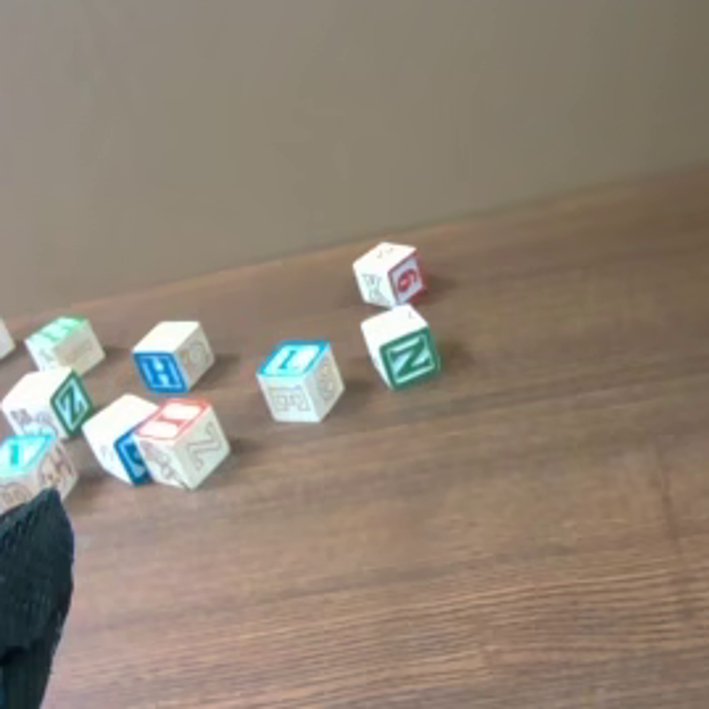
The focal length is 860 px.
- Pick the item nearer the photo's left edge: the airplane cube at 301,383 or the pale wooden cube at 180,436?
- The pale wooden cube
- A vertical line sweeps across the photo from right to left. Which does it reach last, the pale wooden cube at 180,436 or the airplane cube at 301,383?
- The pale wooden cube
